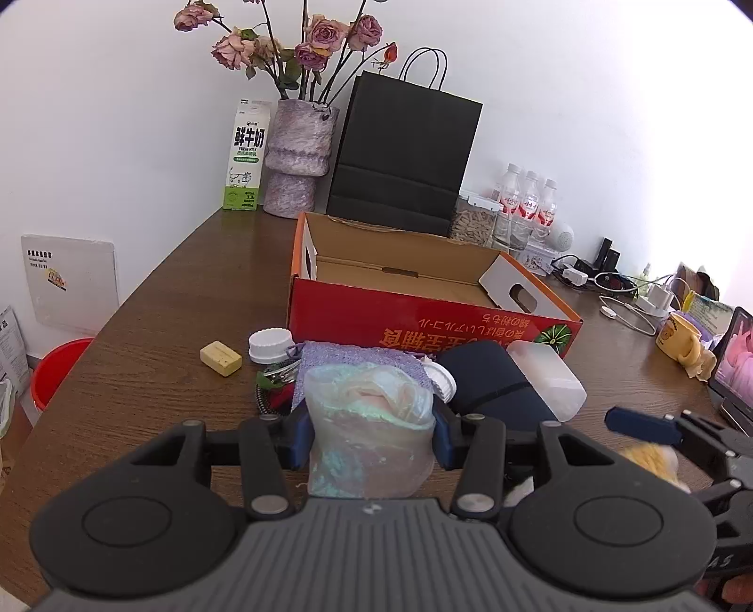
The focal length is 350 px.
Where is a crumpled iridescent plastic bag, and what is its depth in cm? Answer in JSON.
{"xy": [370, 424], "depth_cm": 11.4}
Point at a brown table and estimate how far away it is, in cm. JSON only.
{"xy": [165, 330], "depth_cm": 29.8}
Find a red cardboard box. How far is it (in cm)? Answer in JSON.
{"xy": [424, 325], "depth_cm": 32.7}
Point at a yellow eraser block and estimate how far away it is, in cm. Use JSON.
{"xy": [221, 358], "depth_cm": 26.8}
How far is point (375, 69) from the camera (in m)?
0.628
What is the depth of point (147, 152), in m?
0.657
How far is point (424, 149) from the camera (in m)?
0.644
